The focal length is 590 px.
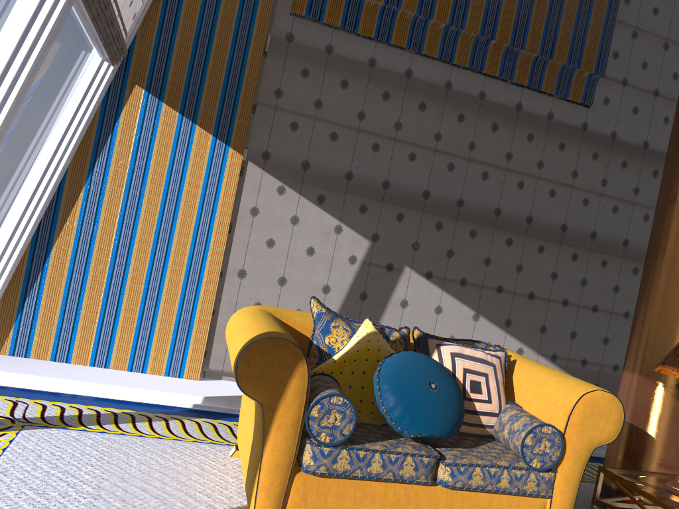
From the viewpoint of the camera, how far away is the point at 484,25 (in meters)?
4.64

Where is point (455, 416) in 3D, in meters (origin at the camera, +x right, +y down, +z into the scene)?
(0.46, 0.70, 2.65)

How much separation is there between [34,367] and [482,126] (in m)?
3.77

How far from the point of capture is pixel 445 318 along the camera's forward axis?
487 cm

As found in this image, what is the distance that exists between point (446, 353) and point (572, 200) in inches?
108

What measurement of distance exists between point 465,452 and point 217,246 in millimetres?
2409

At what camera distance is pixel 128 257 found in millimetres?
4148

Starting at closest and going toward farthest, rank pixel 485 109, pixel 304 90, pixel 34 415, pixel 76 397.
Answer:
pixel 34 415
pixel 76 397
pixel 304 90
pixel 485 109

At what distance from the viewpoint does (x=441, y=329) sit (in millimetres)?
4864

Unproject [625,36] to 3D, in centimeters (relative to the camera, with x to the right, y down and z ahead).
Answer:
(240, -197, 517)

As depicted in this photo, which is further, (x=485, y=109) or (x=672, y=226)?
(x=485, y=109)

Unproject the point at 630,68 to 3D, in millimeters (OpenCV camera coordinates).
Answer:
(2461, -1702, 5206)

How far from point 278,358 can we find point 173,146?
7.90 feet

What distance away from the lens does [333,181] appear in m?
4.55

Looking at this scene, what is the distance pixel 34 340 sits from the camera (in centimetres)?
402

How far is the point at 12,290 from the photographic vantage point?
3.96 metres

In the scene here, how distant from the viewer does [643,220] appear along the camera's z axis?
210 inches

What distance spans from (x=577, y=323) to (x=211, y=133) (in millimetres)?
3494

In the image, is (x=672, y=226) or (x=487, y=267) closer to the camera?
(x=672, y=226)

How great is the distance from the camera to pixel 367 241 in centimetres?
465

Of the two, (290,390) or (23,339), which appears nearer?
(290,390)

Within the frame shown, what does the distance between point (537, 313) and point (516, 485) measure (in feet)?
8.75

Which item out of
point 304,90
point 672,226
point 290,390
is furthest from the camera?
point 304,90
